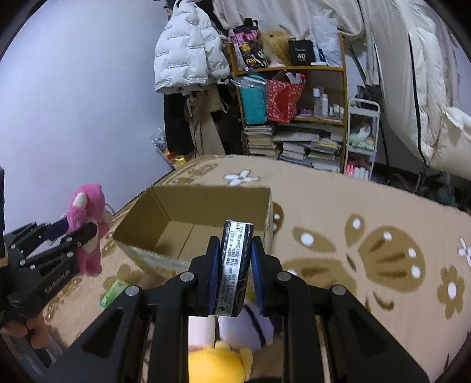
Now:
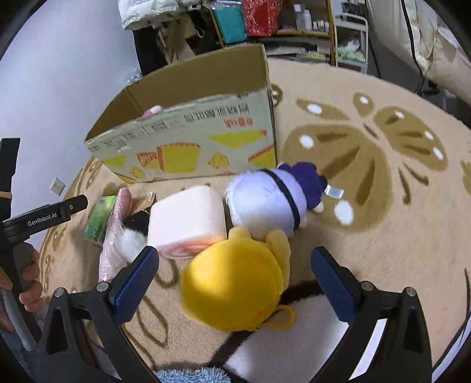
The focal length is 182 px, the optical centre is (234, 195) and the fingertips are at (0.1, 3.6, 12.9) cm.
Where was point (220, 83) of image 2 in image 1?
[231, 213]
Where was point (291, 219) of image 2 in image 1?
[258, 342]
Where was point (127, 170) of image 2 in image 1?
[145, 267]
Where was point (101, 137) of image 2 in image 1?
[128, 247]
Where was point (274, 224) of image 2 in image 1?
[247, 343]
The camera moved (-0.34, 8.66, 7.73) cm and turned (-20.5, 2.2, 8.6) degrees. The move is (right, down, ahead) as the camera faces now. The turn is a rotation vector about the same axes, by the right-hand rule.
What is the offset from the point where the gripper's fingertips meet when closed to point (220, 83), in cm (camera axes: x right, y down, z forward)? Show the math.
Match in image 1: (231, 213)
Lens distortion: too large to triangulate
Estimated depth ≈ 24.6 cm
Right of the camera ≈ -2.2 cm
Down from the camera ≈ -17.4 cm
From the fingertips = (right, down, depth) − fingertips = (-2.2, -17.4, 24.6) − (0.1, 3.6, 12.9) = (-2.3, -21.0, 11.7) cm
Between the fingers? no
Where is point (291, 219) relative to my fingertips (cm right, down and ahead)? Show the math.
Match in image 1: (258, 342)
Lens distortion: too large to triangulate
Estimated depth ≈ 14.9 cm
Right of the camera = (x − centre x) × depth / focal length = (291 − 234) × 14.9 / 182 = 4.7 cm
Down from the camera = (y − centre y) × depth / focal length = (219 − 195) × 14.9 / 182 = 2.0 cm
From the fingertips = (right, down, depth) − fingertips = (4.7, 2.0, 14.9) − (0.1, 3.6, 12.9) = (4.6, -1.6, 2.0) cm
Between the fingers? no
